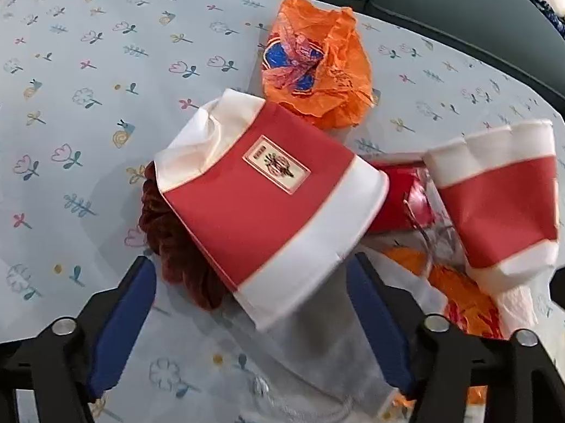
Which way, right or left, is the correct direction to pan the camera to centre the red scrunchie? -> Left
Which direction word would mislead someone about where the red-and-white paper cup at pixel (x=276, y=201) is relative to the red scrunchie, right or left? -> Left
